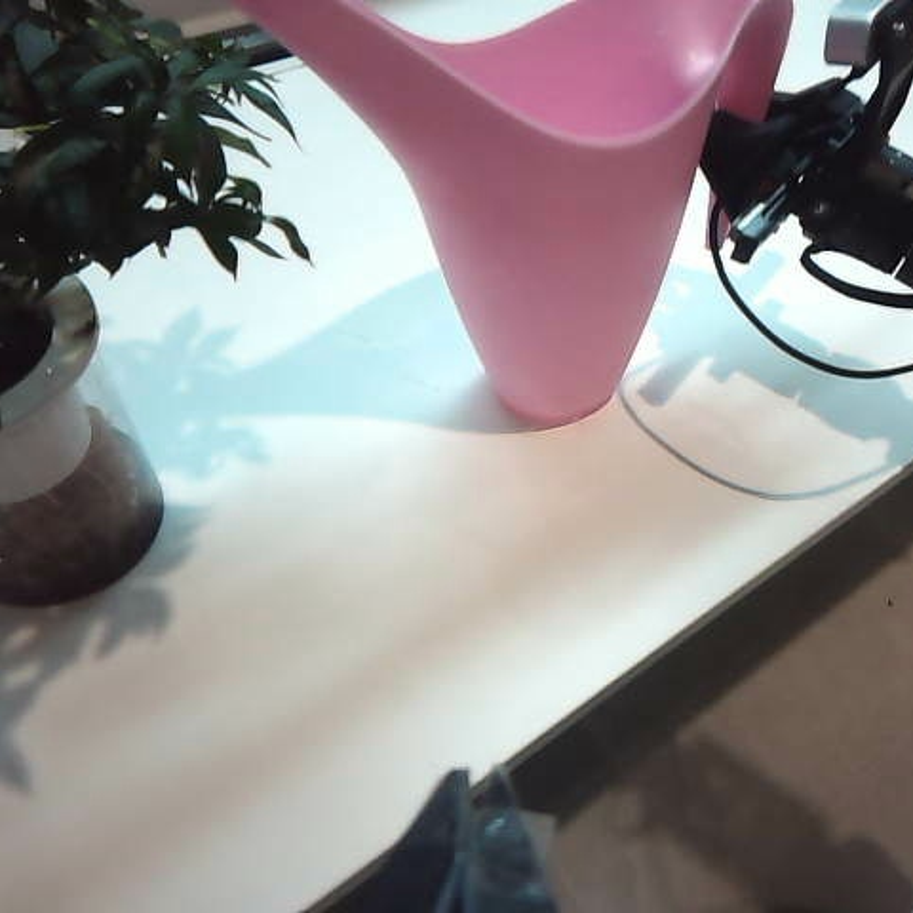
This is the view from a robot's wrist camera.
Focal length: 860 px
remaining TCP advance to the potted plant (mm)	263
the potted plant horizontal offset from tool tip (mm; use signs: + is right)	-215
